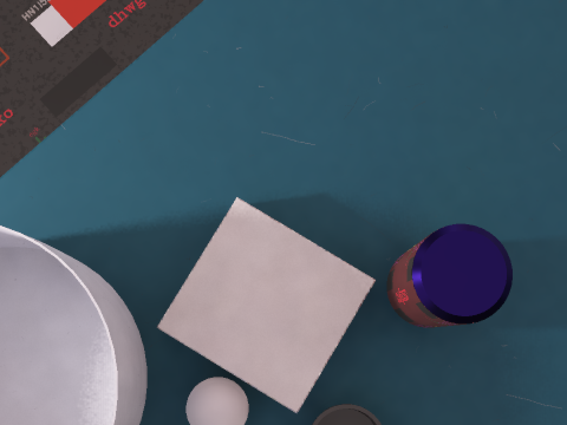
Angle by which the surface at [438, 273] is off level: 0°
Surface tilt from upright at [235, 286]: 90°
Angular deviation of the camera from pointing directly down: 8°
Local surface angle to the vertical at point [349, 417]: 90°
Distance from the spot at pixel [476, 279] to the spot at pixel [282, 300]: 141 mm
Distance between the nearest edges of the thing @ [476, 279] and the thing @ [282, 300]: 10 mm
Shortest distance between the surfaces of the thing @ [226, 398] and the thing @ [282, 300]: 4 mm
